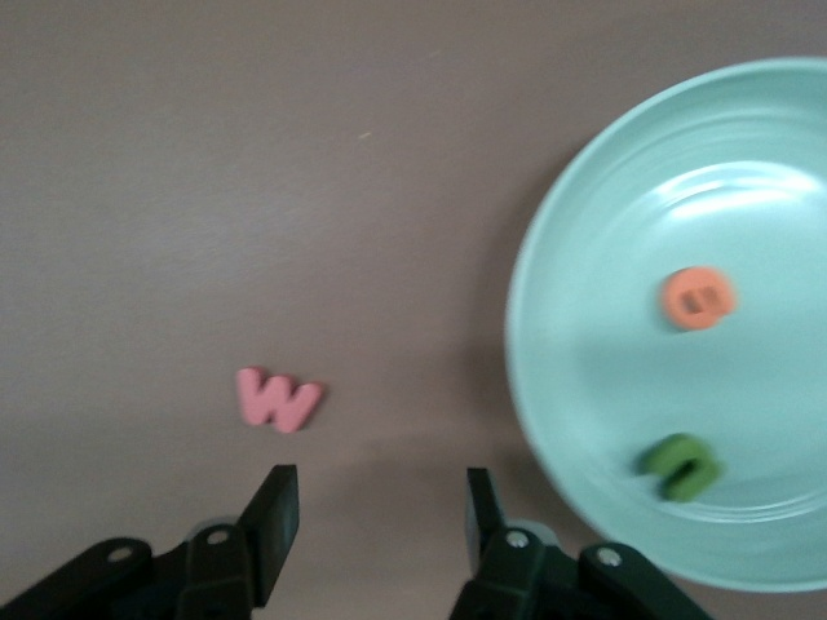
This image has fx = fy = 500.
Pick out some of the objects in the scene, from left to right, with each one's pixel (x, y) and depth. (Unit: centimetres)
1. pink letter w: [274, 399]; 21.7 cm
2. turquoise plate: [725, 168]; 20.0 cm

